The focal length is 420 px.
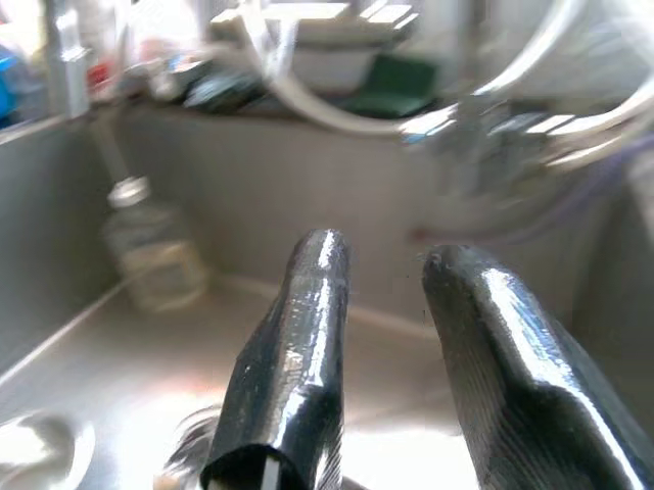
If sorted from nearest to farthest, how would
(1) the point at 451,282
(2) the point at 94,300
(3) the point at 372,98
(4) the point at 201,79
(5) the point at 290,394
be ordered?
(5) the point at 290,394
(1) the point at 451,282
(3) the point at 372,98
(4) the point at 201,79
(2) the point at 94,300

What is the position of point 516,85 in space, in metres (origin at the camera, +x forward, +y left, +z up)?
(0.298, -0.136, 0.110)

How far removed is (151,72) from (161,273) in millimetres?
221

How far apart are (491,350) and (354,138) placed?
0.302 meters

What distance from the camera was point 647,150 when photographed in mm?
242

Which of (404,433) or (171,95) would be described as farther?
(171,95)

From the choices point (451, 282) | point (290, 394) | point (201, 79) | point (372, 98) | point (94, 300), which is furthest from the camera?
point (94, 300)

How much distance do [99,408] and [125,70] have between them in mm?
350

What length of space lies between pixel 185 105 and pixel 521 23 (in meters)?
0.306

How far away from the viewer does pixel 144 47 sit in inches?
17.24

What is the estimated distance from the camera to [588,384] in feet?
0.185

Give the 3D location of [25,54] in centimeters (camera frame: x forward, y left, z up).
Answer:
(49.9, 37.5, 22.3)

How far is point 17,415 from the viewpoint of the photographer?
39.9cm

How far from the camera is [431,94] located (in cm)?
33.7

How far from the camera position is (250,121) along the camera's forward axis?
38.4cm

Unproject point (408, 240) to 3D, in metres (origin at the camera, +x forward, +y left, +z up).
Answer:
(0.381, -0.073, -0.003)

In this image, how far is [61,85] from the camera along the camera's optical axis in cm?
21.7

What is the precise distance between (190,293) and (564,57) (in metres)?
0.444

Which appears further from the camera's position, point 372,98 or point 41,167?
point 41,167

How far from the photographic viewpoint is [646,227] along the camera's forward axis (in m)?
0.210

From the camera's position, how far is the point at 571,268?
1.065 ft

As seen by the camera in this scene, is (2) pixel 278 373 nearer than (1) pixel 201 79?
Yes

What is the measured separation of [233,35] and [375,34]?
130 millimetres
